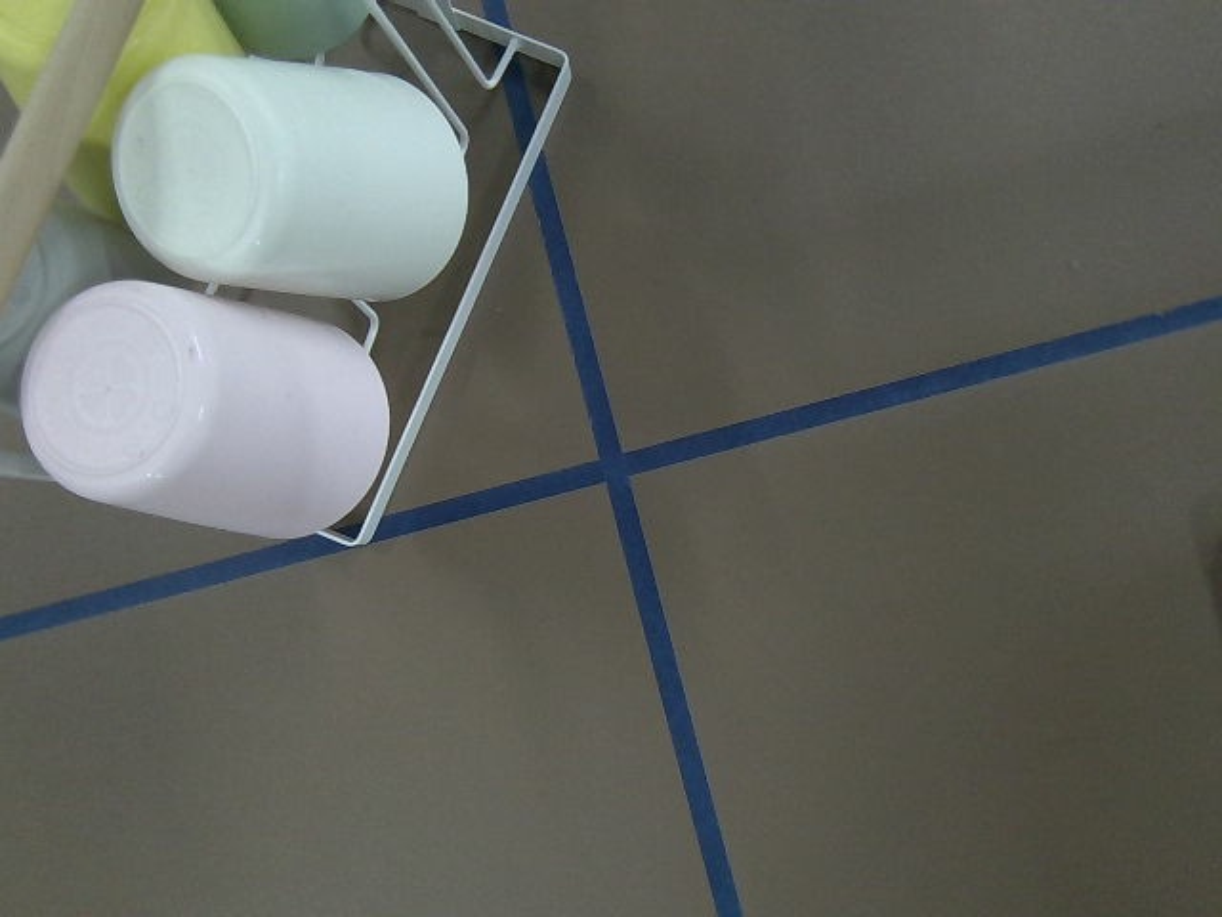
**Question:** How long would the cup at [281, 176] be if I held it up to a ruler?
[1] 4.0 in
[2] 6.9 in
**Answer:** 1

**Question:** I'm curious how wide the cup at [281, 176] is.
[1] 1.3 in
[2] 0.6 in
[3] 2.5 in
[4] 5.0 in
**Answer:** 3

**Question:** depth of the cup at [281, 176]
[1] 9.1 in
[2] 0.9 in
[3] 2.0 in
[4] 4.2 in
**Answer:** 1

